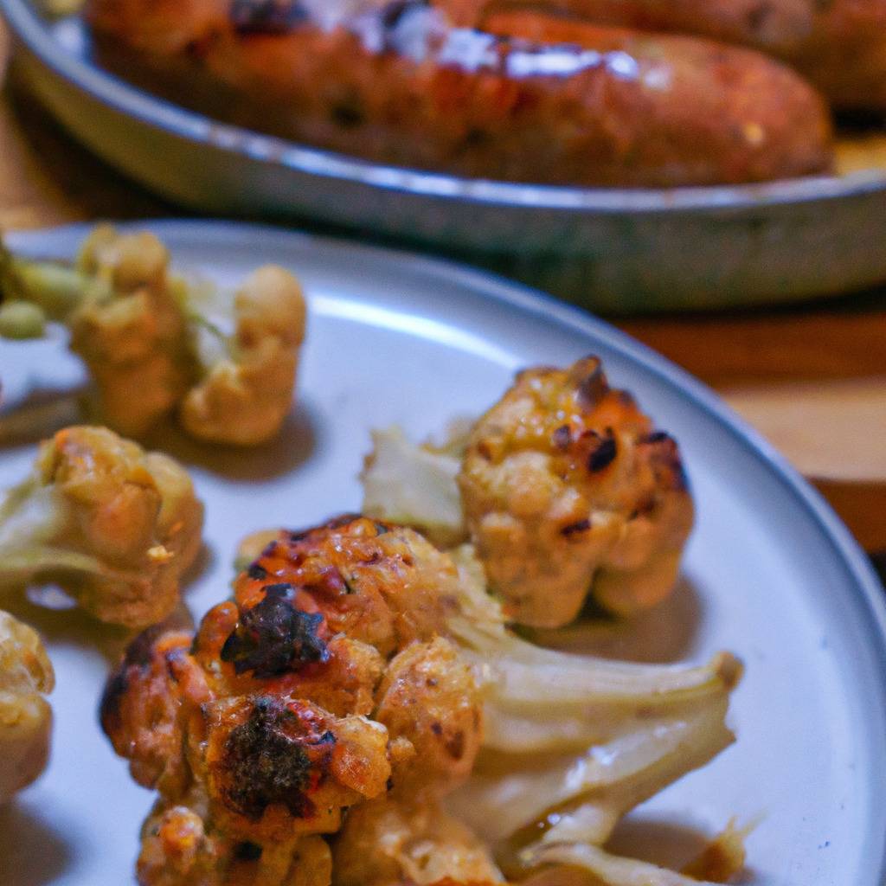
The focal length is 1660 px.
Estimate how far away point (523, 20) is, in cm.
33.4
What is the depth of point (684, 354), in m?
0.316
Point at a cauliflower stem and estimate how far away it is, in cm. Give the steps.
Position in the image: (576, 728)
Edge pixels: (485, 712), (725, 747)
Span in pixels = sqrt((725 - 485)^2 + (747 - 712)^2) = 243 px
Real span: about 3.2 cm
Depth = focal length * real span / span in pixels = 1660 * 3.2 / 243 = 21.9 cm
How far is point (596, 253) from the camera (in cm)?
31.1
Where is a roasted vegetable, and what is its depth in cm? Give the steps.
Position in the image: (548, 495)
Edge pixels: (368, 460), (692, 522)
Span in pixels = sqrt((692 - 368)^2 + (522 - 460)^2) = 330 px
Real span: about 4.8 cm
Depth = focal length * real span / span in pixels = 1660 * 4.8 / 330 = 24.1 cm
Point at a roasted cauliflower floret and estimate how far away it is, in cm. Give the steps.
Position in the image: (170, 337)
Edge pixels: (0, 262), (292, 390)
Span in pixels = sqrt((292 - 0)^2 + (390 - 262)^2) = 319 px
Real span: about 5.1 cm
Depth = focal length * real span / span in pixels = 1660 * 5.1 / 319 = 26.5 cm
